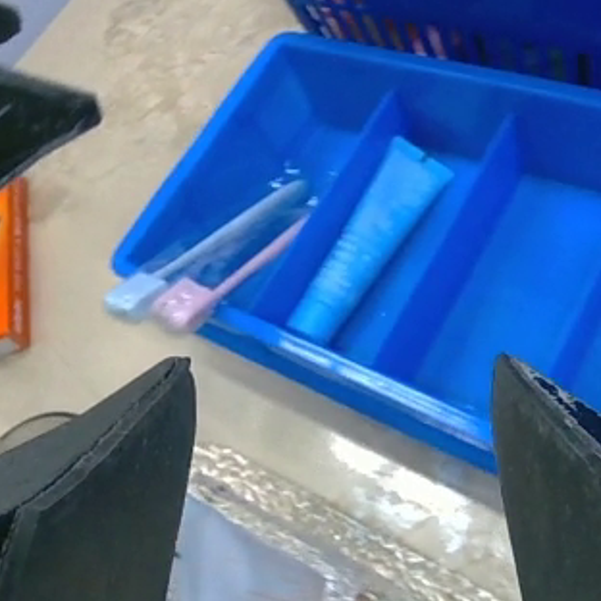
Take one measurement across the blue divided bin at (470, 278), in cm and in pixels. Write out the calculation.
Actual span ~ 20.5 cm
Endpoints: (437, 445), (512, 75)
Span in pixels = sqrt((512 - 437)**2 + (445 - 75)**2) = 378 px
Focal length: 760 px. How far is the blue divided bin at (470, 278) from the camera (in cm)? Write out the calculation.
Distance from the camera = focal length * actual span / span in pixels = 760 * 20.5 / 378 = 41.2 cm
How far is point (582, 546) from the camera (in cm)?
9.0
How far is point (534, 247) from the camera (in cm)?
45.5
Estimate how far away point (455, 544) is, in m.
0.389
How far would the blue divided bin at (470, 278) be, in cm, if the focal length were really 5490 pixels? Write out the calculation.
Distance from the camera = focal length * actual span / span in pixels = 5490 * 20.5 / 378 = 297.7 cm
